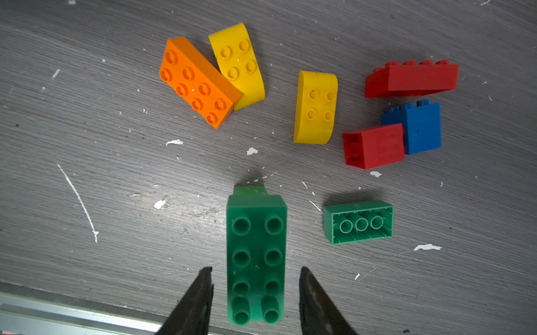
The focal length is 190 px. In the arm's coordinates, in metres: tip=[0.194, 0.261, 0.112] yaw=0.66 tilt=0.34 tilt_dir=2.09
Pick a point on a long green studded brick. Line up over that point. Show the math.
Long green studded brick: at (256, 231)
Spot straight below the gripper: (259, 276)
Offset right in the image ≈ -0.002 m
Offset up in the image ≈ 0.025 m
Image right, in the arm's axes = (cos(yaw), sin(yaw)) = (cos(0.66), sin(0.66)) = (0.790, 0.613)
Image up, in the arm's axes = (-sin(yaw), cos(yaw)) = (-0.613, 0.790)
Move = offset right × image right + offset up × image up = -0.002 × (0.790, 0.613) + 0.025 × (-0.613, 0.790) = (-0.017, 0.019) m
New position = tip + move = (0.194, 0.261) + (-0.017, 0.019) = (0.177, 0.280) m
Length of the move = √((-0.017)² + 0.019²) = 0.025 m
Lined up already (within 0.02 m)? 0.025 ≥ 0.02, so no
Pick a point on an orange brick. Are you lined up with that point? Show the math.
Orange brick: at (197, 83)
Spot straight below the gripper: (259, 276)
Offset right in the image ≈ -0.047 m
Offset up in the image ≈ 0.106 m
Image right, in the arm's axes = (cos(yaw), sin(yaw)) = (cos(0.66), sin(0.66)) = (0.790, 0.613)
Image up, in the arm's axes = (-sin(yaw), cos(yaw)) = (-0.613, 0.790)
Move = offset right × image right + offset up × image up = -0.047 × (0.790, 0.613) + 0.106 × (-0.613, 0.790) = (-0.102, 0.055) m
New position = tip + move = (0.194, 0.261) + (-0.102, 0.055) = (0.092, 0.316) m
Length of the move = √((-0.102)² + 0.055²) = 0.116 m
Lined up (within 0.02 m)? 0.116 ≥ 0.02, so no
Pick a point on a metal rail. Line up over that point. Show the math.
Metal rail: at (58, 316)
Spot straight below the gripper: (259, 276)
Offset right in the image ≈ -0.207 m
Offset up in the image ≈ -0.108 m
Image right, in the arm's axes = (cos(yaw), sin(yaw)) = (cos(0.66), sin(0.66)) = (0.790, 0.613)
Image up, in the arm's axes = (-sin(yaw), cos(yaw)) = (-0.613, 0.790)
Move = offset right × image right + offset up × image up = -0.207 × (0.790, 0.613) + (-0.108) × (-0.613, 0.790) = (-0.097, -0.212) m
New position = tip + move = (0.194, 0.261) + (-0.097, -0.212) = (0.097, 0.049) m
Length of the move = √((-0.097)² + (-0.212)²) = 0.233 m
Lined up already (within 0.02 m)? 0.233 ≥ 0.02, so no
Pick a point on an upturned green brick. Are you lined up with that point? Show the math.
Upturned green brick: at (358, 222)
Spot straight below the gripper: (259, 276)
Offset right in the image ≈ 0.106 m
Offset up in the image ≈ -0.012 m, after correcting for the viewing angle (in raw pixels, the point is above the landing spot)
Image right, in the arm's axes = (cos(yaw), sin(yaw)) = (cos(0.66), sin(0.66)) = (0.790, 0.613)
Image up, in the arm's axes = (-sin(yaw), cos(yaw)) = (-0.613, 0.790)
Move = offset right × image right + offset up × image up = 0.106 × (0.790, 0.613) + (-0.012) × (-0.613, 0.790) = (0.091, 0.055) m
New position = tip + move = (0.194, 0.261) + (0.091, 0.055) = (0.285, 0.316) m
Length of the move = √(0.091² + 0.055²) = 0.106 m
Lined up (within 0.02 m)? 0.106 ≥ 0.02, so no
